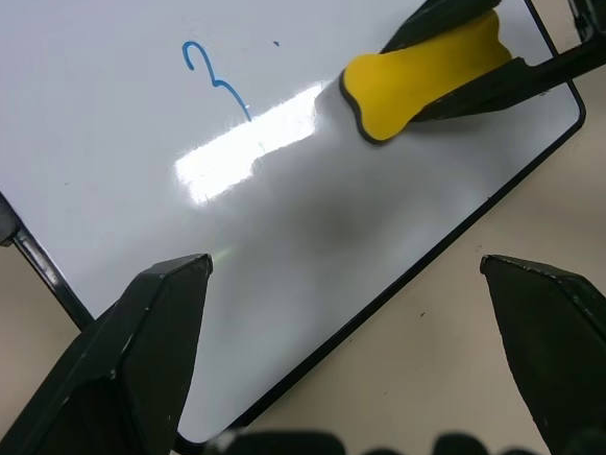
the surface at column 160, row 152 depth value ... 150 millimetres
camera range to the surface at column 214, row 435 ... 146 millimetres
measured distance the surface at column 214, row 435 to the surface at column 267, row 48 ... 150 millimetres
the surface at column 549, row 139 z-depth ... 226 millimetres
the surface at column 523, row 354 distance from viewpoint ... 85 millimetres
